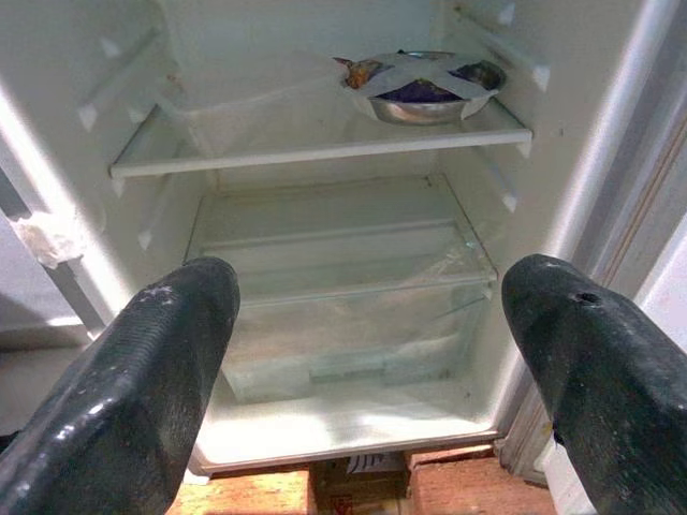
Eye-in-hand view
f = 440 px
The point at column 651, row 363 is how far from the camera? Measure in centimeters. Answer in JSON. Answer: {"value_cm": 6.1}
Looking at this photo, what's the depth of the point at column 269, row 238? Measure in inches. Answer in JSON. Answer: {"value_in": 24.0}
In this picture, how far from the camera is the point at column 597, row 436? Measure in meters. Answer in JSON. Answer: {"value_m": 0.070}
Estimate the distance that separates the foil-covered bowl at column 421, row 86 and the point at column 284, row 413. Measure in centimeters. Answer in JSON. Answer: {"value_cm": 47.6}
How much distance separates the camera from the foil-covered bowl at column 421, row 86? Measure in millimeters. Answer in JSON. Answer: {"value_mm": 405}
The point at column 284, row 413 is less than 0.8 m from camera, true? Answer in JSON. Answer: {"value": true}
